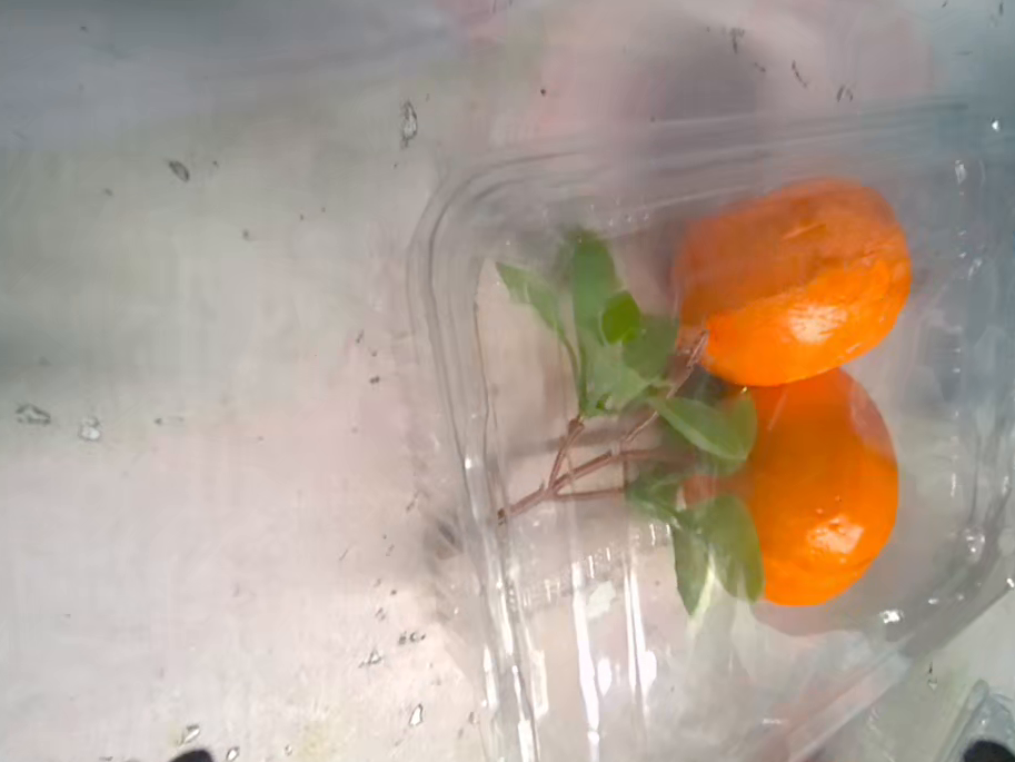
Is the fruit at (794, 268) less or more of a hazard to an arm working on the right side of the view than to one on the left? More.
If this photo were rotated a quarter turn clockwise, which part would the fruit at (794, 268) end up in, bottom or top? Bottom.
